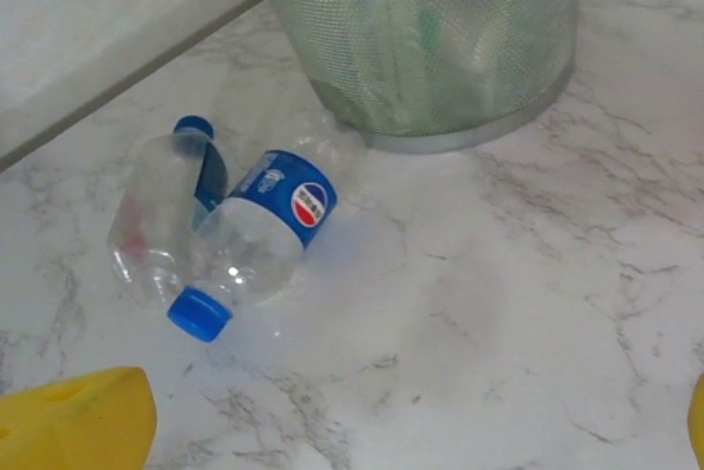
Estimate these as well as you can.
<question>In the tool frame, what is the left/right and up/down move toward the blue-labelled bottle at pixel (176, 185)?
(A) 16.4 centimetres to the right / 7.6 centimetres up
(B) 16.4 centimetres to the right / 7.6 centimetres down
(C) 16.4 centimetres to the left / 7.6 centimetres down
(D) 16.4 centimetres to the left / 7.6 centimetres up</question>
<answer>(C) 16.4 centimetres to the left / 7.6 centimetres down</answer>
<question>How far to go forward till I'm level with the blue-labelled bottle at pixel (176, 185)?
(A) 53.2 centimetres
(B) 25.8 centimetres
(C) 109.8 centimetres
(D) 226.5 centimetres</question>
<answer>(B) 25.8 centimetres</answer>
